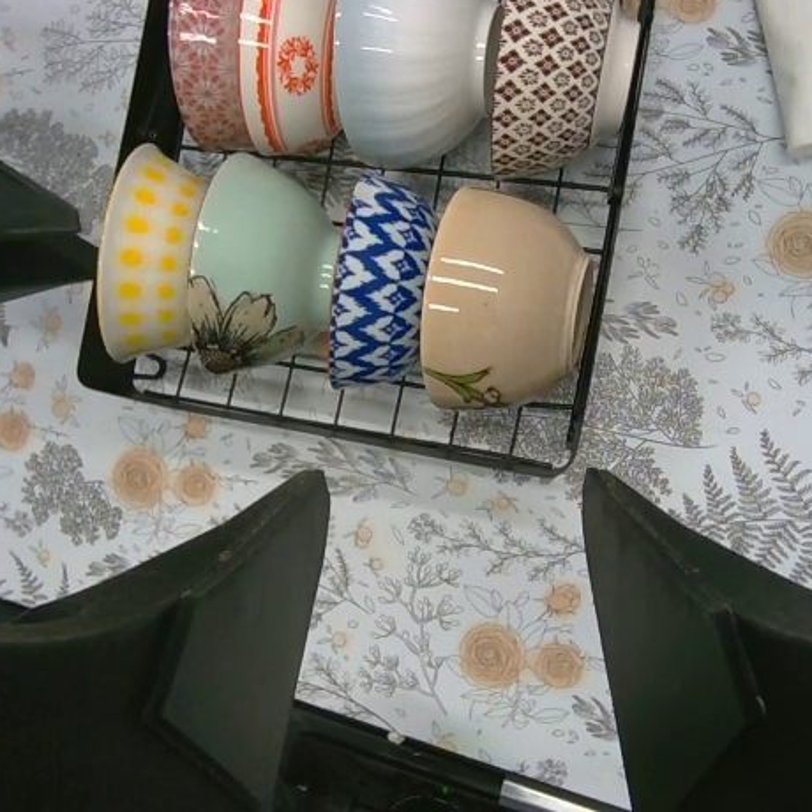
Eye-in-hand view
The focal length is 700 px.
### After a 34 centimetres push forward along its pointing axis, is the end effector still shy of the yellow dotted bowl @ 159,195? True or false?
False.

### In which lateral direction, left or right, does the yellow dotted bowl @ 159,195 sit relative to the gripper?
Left.

